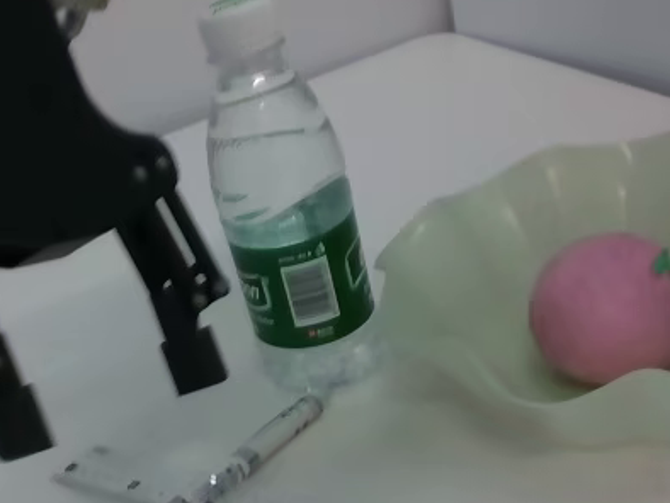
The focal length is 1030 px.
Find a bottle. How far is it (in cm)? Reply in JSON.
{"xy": [288, 230], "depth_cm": 43.7}
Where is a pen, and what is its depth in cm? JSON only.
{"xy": [204, 493], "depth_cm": 43.0}
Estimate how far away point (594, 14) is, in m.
0.718
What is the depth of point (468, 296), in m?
0.485
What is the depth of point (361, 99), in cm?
81.0
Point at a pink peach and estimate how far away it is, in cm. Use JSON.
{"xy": [611, 308], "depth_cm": 40.1}
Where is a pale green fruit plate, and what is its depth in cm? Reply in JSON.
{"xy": [492, 248], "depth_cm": 49.9}
